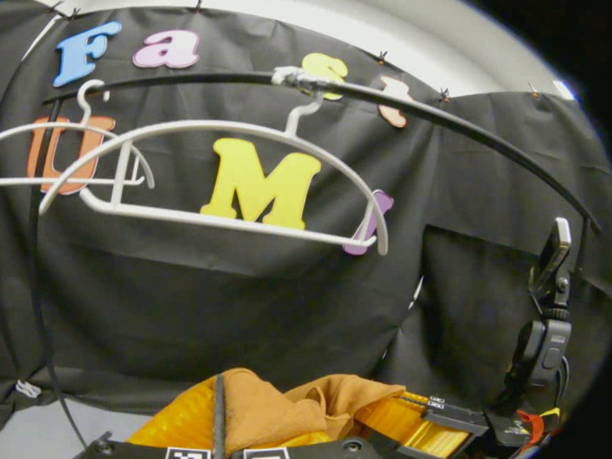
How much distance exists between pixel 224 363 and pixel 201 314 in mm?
260

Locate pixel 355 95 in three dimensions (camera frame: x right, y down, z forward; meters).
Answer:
(0.056, -0.144, 0.225)

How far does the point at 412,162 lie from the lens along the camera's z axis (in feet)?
3.09

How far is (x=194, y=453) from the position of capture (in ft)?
0.16

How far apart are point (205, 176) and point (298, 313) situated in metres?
0.61

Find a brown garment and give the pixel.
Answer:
(272, 411)

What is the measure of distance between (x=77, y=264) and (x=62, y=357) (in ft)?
1.61

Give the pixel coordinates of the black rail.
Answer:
[448,118]

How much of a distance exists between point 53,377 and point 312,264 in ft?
2.85

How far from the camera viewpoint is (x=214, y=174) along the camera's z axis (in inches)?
30.31

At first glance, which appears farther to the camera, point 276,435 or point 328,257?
point 328,257

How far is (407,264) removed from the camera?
951mm

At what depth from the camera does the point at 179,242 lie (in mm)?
748

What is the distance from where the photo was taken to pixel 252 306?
857 millimetres

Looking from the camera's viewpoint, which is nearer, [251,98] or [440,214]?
[251,98]

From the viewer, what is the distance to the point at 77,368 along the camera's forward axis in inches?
24.51

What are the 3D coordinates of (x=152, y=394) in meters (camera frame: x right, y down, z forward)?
(-0.576, 0.759, 0.747)

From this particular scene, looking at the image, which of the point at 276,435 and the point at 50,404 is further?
the point at 50,404

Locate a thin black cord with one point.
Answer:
(35,290)

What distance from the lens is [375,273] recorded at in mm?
940
